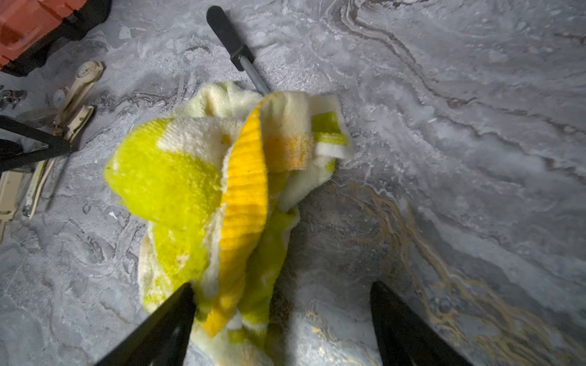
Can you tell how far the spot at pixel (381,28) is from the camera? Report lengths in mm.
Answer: Depth: 157 mm.
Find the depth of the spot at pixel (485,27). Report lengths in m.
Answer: Approximately 0.132 m.
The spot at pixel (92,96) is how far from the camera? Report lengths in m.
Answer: Roughly 0.291 m.
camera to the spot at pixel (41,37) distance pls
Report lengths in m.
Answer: The depth is 0.325 m.
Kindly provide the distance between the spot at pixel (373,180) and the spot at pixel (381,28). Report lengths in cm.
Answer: Roughly 11.2 cm in a straight line.
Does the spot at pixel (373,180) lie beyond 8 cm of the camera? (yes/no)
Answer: yes
